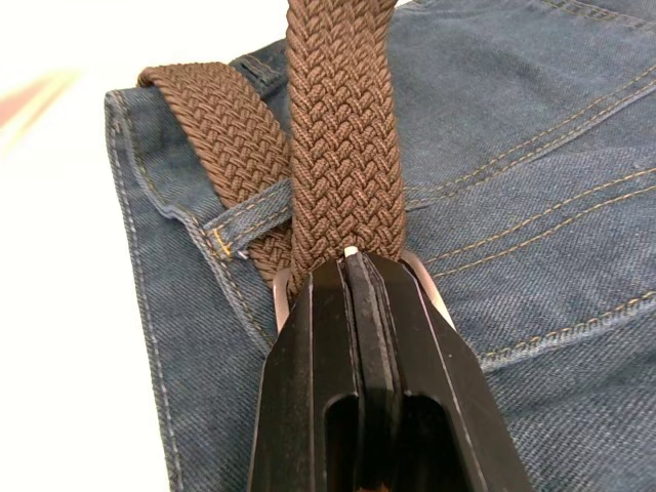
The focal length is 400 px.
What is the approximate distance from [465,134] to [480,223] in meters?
0.056

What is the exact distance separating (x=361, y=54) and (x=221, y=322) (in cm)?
8.3

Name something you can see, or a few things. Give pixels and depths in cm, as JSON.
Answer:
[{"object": "small silver metal buckle", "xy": [278, 293], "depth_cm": 10.1}, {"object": "dark-brown braided belt", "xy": [339, 133], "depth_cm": 10.3}]

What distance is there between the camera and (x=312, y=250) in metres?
0.098

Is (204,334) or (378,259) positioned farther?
(204,334)

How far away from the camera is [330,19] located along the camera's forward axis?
110 mm

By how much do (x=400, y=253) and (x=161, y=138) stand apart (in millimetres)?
107

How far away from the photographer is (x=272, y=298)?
0.356 feet

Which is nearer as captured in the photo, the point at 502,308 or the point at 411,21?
the point at 502,308

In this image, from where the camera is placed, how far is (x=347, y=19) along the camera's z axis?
0.111 metres

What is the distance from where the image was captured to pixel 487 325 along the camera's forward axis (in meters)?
0.103

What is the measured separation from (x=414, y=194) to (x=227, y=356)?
82 mm

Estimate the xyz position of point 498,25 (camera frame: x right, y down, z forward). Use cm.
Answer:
(9.5, -12.0, 22.2)

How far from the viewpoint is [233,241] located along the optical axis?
4.41 inches

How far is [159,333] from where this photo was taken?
0.116 m

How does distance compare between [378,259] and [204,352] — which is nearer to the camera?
[378,259]

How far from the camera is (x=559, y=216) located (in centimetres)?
12.7

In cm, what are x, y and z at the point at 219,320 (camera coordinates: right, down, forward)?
(-2.9, 2.1, 11.4)
